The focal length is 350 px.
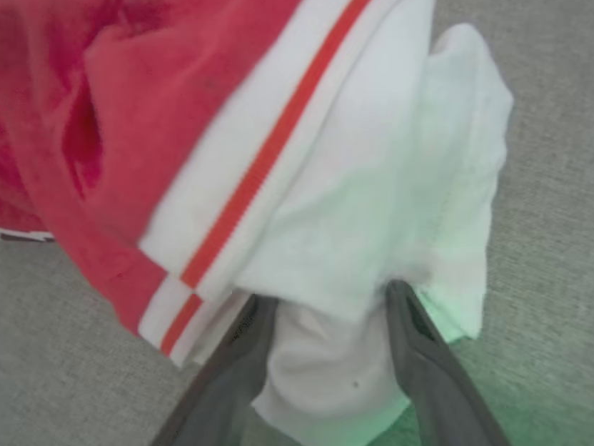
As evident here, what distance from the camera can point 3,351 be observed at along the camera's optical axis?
124 mm

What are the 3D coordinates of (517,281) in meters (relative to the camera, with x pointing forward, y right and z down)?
(0.101, 0.065, 0.018)

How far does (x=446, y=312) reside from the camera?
0.306 feet

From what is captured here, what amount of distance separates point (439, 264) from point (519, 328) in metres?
0.03

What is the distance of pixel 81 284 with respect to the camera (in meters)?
0.13

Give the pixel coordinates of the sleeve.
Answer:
(331, 359)

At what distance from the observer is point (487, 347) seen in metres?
0.10

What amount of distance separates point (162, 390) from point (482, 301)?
9.9 centimetres

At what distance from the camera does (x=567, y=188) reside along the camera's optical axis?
0.11 metres

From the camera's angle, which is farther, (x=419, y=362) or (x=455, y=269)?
(x=455, y=269)

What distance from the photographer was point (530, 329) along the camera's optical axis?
0.10 meters

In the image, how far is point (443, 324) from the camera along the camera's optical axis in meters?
0.09

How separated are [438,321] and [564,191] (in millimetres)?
62

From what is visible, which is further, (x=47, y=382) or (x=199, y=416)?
(x=47, y=382)

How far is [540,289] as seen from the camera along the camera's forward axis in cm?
9.9

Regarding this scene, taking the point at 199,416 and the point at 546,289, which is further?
the point at 546,289

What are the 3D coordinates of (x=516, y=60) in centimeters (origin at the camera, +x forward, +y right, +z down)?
(12.8, 8.2, -6.1)

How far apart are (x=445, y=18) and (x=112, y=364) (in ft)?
0.57
